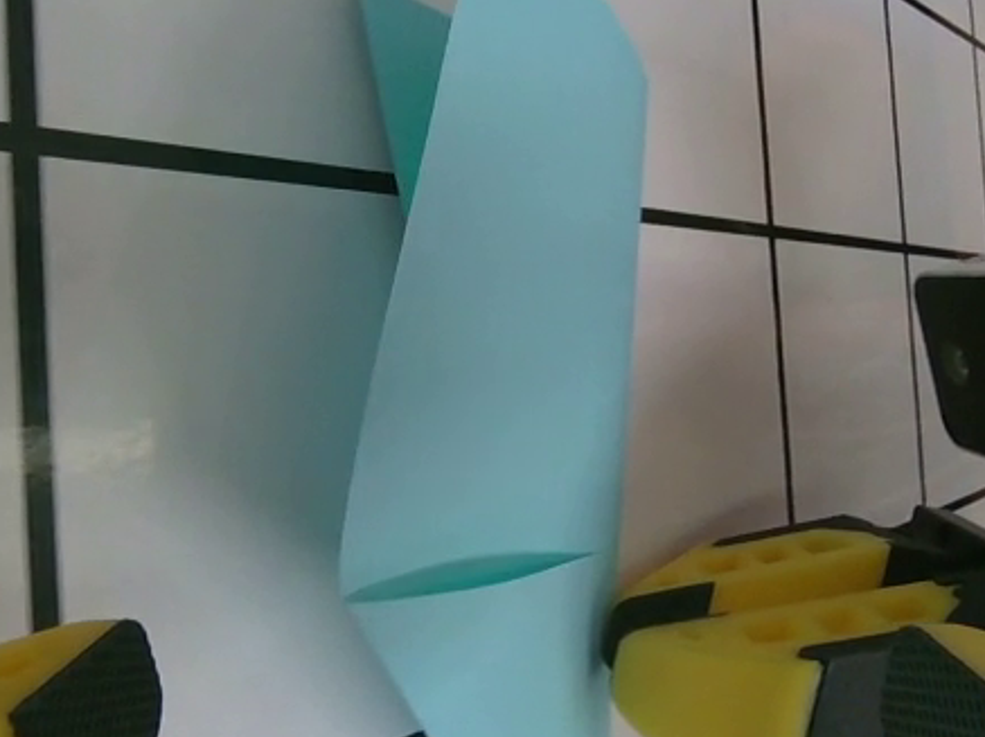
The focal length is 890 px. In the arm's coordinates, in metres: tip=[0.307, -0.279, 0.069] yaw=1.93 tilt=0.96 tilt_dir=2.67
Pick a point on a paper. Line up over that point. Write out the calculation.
Paper: pixel (483, 503)
Spot straight below the gripper: (231, 598)
Gap right in the picture ≈ 0.037 m
Gap up in the picture ≈ 0.014 m
Picture right, in the arm's axes = (cos(yaw), sin(yaw)) = (cos(1.93), sin(1.93)) = (-0.352, 0.936)
Picture up, in the arm's axes = (-sin(yaw), cos(yaw)) = (-0.936, -0.352)
Move = gap right × picture right + gap up × picture up = 0.037 × (-0.352, 0.936) + 0.014 × (-0.936, -0.352) = (-0.026, 0.030) m
New position = tip + move = (0.307, -0.279) + (-0.026, 0.030) = (0.281, -0.249) m
Length of the move = √((-0.026)² + 0.030²) = 0.040 m
Lined up before moving (within 0.02 m)? 0.040 ≥ 0.02, so no
